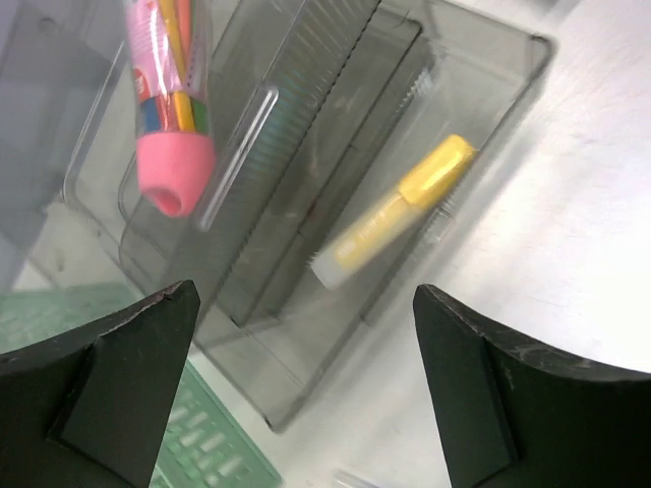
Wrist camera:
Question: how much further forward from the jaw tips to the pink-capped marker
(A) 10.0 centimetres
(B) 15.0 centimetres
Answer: A

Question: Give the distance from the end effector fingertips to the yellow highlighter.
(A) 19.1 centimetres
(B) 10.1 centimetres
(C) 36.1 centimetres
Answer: B

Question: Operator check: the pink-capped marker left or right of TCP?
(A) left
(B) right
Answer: A

